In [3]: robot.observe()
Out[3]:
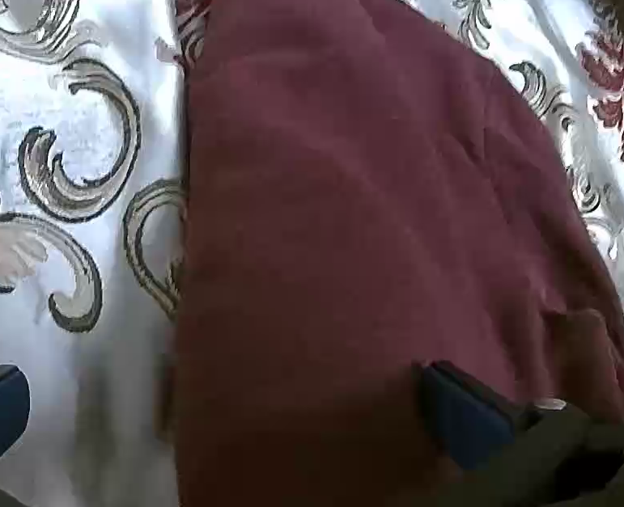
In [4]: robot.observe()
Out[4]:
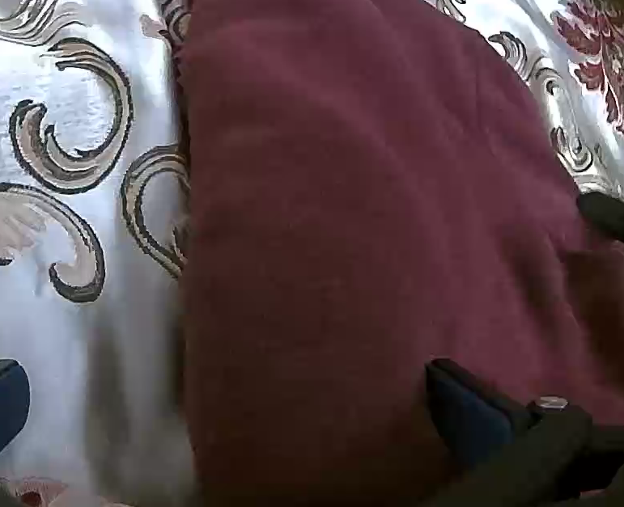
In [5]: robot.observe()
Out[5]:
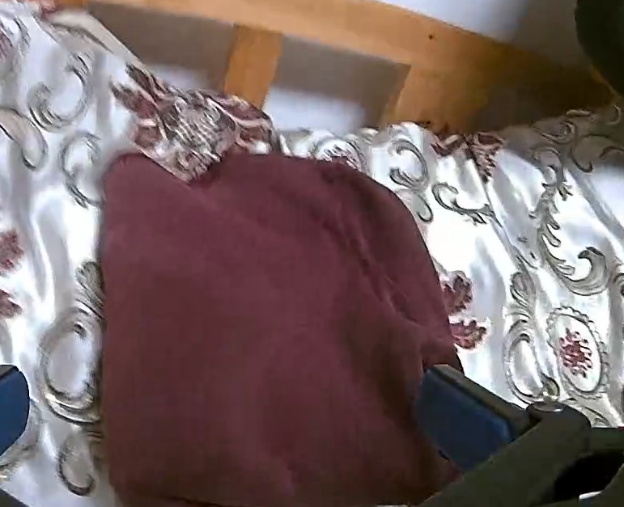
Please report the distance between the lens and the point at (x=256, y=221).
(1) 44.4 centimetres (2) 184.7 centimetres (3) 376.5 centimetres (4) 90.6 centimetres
(1)
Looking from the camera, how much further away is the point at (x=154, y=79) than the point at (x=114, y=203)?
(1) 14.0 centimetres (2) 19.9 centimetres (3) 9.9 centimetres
(1)
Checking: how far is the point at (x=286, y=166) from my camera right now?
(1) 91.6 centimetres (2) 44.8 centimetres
(2)
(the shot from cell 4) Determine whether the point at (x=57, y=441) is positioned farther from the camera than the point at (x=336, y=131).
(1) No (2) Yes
(1)
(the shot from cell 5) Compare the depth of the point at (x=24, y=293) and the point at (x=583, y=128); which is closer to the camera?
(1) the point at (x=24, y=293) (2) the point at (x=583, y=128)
(1)
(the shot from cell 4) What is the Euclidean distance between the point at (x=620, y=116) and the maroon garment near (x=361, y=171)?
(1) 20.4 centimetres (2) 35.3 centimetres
(2)
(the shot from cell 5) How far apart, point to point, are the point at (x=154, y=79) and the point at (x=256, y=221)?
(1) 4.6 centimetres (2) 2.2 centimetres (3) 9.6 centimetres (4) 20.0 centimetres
(4)
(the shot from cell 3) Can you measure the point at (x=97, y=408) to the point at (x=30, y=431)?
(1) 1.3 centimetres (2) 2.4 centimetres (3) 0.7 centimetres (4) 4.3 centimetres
(2)
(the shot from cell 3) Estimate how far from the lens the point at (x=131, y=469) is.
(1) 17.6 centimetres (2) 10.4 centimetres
(1)
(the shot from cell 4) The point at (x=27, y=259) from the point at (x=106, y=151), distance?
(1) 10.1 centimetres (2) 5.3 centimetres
(2)
